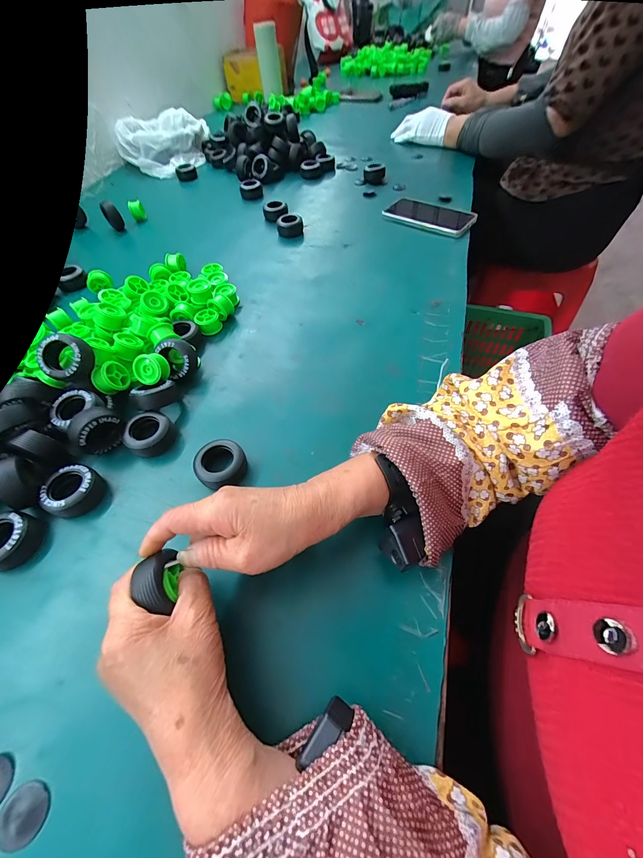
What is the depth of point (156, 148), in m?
0.86
